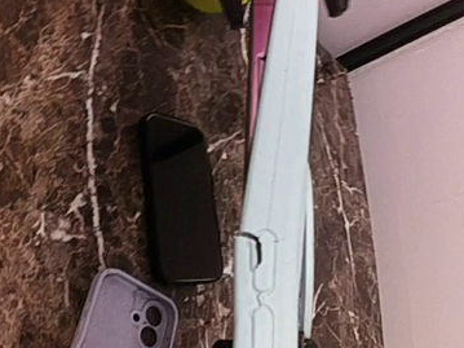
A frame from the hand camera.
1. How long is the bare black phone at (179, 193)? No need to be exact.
About 15 centimeters.
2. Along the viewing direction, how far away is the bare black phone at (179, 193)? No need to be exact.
About 38 centimeters.
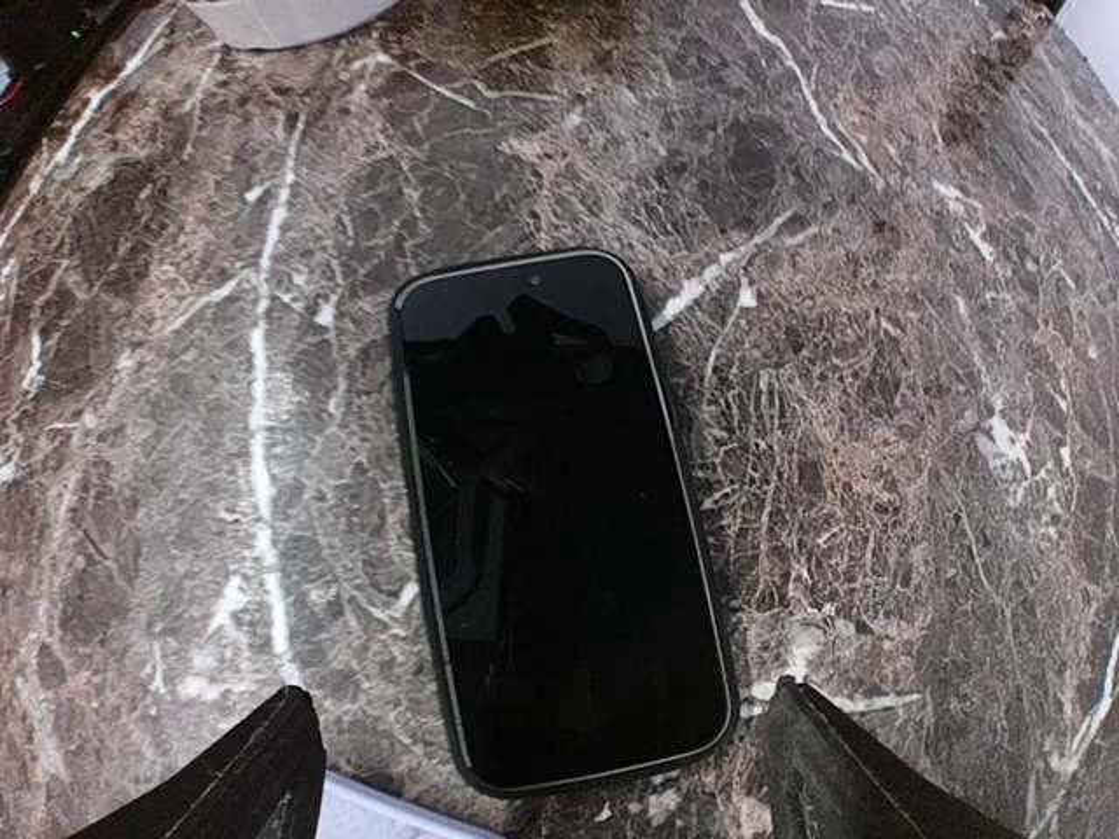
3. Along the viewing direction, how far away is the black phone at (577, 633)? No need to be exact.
About 15 centimeters.
